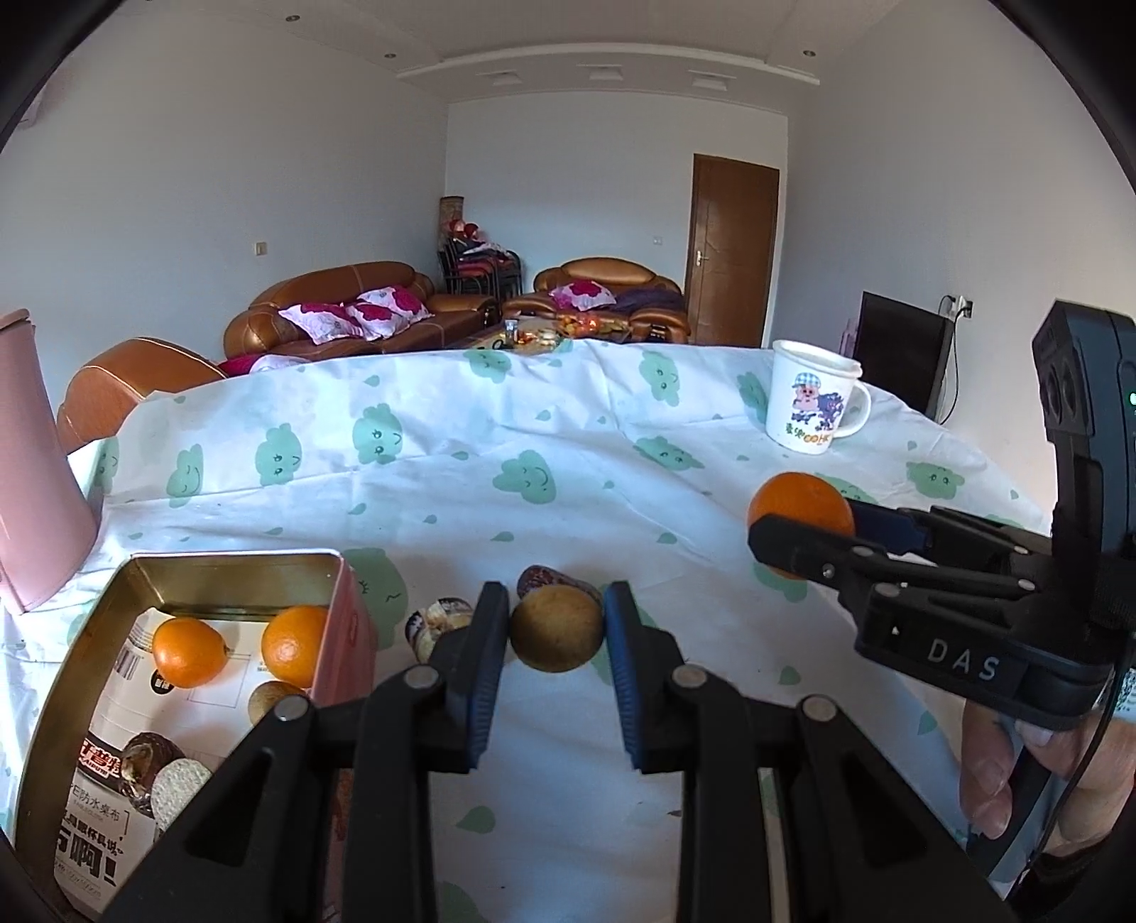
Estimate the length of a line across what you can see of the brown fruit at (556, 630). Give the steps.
True size ≈ 2.5 cm
Edges: (556, 584), (556, 672)
Apparent size = 672 − 584 = 88 px
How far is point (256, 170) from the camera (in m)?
1.686
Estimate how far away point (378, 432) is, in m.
0.345
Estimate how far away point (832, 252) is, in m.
2.428
